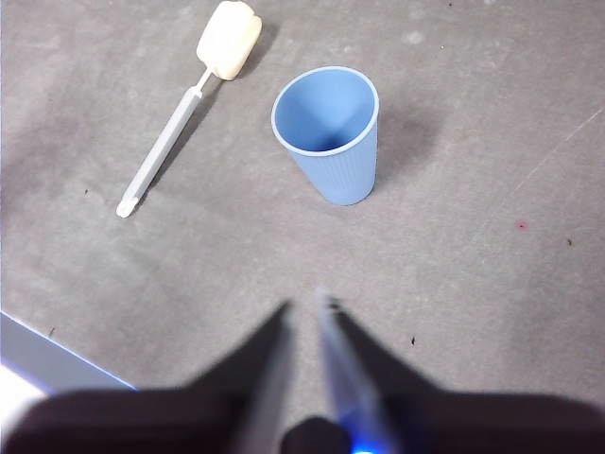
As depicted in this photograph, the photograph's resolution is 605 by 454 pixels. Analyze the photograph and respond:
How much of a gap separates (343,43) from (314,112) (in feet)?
0.539

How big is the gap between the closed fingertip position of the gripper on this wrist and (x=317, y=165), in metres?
0.203

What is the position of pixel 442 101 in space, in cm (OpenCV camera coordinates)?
(13.2, -12.4, 42.6)

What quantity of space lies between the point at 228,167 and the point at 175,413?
414 mm

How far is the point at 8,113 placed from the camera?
1.857 feet

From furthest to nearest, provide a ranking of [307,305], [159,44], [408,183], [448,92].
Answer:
[159,44], [448,92], [408,183], [307,305]

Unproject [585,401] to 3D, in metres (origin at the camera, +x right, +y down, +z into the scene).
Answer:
(0.193, 0.124, 0.299)

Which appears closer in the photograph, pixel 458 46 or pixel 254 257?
pixel 254 257

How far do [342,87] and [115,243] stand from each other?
0.281 metres

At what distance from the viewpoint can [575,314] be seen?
1.060 ft

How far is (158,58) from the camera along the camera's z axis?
54.4 centimetres

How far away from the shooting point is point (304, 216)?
0.410 m

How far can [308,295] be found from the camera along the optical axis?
37.7 cm

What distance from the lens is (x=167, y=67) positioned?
1.750 feet

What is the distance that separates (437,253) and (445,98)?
0.165 meters

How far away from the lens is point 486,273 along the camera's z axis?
0.350 metres

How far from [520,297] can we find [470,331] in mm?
48

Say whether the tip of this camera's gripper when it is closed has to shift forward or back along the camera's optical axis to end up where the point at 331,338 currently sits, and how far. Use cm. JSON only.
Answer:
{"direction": "back", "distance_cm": 2.3}

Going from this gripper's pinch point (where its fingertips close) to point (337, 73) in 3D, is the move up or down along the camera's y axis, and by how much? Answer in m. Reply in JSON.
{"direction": "up", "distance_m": 0.146}

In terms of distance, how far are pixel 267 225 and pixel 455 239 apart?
0.568ft

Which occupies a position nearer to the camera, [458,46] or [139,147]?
[458,46]

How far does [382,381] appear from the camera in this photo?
8.3cm

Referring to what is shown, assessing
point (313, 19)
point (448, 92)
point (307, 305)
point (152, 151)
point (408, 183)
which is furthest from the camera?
point (313, 19)

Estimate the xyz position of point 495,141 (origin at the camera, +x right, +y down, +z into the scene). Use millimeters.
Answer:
(172, -78, 396)

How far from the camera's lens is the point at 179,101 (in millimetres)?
506

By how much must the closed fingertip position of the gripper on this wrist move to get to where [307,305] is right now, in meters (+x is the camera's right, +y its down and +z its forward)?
(-0.002, 0.044, 0.240)

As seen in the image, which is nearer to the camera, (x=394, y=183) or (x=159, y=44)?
(x=394, y=183)
